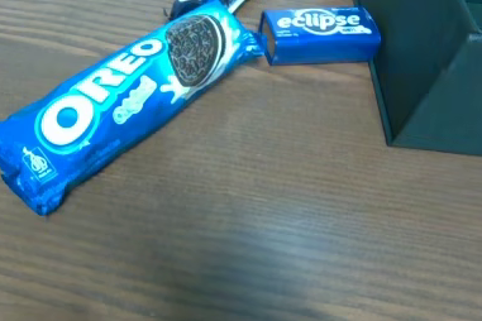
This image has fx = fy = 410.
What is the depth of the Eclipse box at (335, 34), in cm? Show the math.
Physical size ~ 8.0 cm
Endpoints: (265, 37), (380, 33)
Size in pixels = sqrt((380 - 265)**2 + (37 - 33)**2) = 115 px
Depth = focal length * physical size / size in pixels = 410 * 8.0 / 115 = 28.5 cm
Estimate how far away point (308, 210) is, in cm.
22.8
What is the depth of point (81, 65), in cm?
27.9
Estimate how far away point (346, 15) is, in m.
0.29
